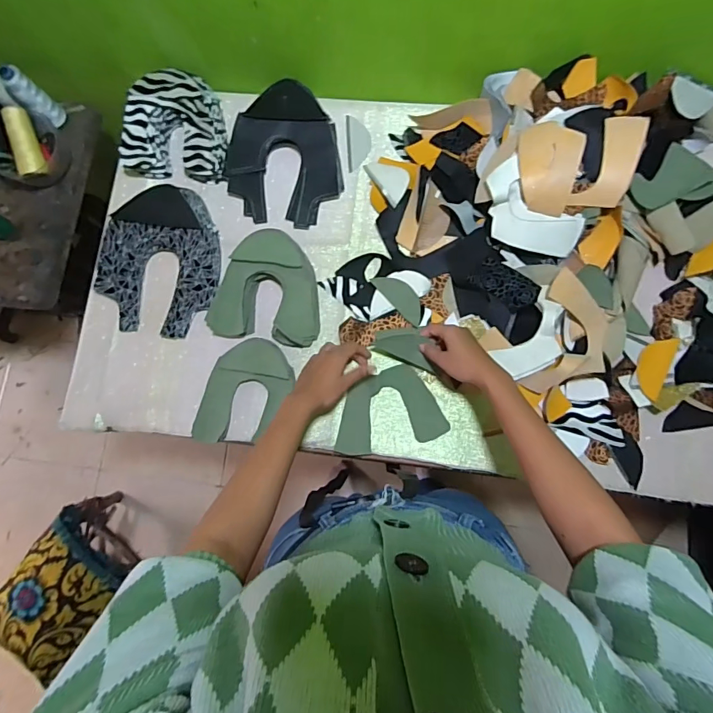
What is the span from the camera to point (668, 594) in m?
0.31

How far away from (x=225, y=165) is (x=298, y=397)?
42.8cm

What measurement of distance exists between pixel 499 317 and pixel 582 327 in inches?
4.75

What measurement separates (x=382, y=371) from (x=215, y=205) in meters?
0.40

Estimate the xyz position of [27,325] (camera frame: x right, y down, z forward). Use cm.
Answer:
(-112.4, -10.8, 149.5)

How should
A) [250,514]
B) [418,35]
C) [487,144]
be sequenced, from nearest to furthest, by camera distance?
[250,514] < [418,35] < [487,144]

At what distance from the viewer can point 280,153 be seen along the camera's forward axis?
0.74 meters

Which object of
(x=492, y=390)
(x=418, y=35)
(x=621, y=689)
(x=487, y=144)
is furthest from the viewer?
(x=487, y=144)

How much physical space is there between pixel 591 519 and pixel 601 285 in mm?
379

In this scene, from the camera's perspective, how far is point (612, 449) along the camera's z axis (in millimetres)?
643

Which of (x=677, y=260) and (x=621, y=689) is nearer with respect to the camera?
(x=621, y=689)

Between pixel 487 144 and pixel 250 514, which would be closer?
pixel 250 514

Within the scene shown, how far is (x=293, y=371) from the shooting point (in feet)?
2.23

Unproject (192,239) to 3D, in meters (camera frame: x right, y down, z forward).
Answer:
(-0.261, -0.187, 0.693)

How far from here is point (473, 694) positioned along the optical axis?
8.66 inches

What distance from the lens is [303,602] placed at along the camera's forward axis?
25.9cm

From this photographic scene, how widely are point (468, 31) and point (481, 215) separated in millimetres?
254

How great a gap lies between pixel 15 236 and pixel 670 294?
1.09 meters

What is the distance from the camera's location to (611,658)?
264 mm

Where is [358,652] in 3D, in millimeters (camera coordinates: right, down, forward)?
(1, 154, 235)

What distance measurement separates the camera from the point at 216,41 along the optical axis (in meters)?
0.66

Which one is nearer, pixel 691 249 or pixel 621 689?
pixel 621 689

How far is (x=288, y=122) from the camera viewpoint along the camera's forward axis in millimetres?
705
